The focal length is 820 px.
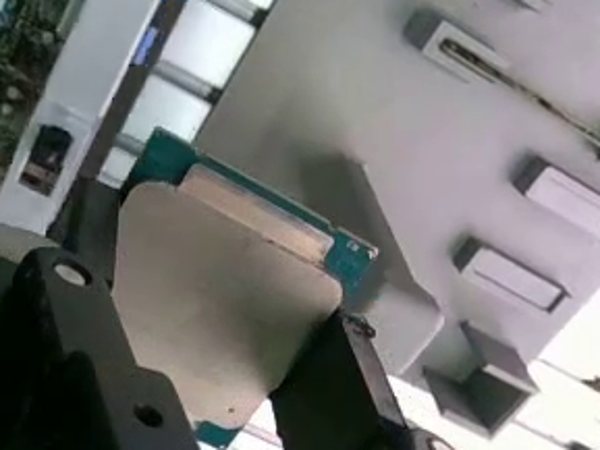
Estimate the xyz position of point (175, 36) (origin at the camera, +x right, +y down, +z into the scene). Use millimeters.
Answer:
(-57, -85, 379)

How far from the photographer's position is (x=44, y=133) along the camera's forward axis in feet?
0.71

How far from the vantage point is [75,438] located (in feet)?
0.26

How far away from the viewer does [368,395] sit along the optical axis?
0.13m

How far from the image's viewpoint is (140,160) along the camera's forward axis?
0.14 metres

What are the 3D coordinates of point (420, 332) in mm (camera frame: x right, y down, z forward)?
(40, 37, 285)

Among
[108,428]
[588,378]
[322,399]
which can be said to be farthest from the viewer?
[588,378]

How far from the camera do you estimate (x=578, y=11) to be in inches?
15.47

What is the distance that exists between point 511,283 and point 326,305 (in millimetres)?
300

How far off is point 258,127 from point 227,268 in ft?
0.85

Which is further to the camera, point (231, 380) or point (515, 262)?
point (515, 262)

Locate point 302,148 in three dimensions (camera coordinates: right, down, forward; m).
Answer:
(0.000, -0.036, 0.402)

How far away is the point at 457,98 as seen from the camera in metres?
0.40

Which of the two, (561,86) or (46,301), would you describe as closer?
(46,301)

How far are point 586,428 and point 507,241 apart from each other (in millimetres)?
141

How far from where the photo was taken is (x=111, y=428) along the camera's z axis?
78mm

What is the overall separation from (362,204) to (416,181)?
0.07 meters

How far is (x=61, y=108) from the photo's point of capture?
21.6cm

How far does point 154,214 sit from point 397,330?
162mm

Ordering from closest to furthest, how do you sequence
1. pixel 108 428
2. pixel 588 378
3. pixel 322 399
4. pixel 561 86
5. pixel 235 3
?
pixel 108 428 < pixel 322 399 < pixel 235 3 < pixel 561 86 < pixel 588 378

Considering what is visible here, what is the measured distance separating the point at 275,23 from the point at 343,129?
2.30 inches

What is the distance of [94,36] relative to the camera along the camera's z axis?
210 millimetres
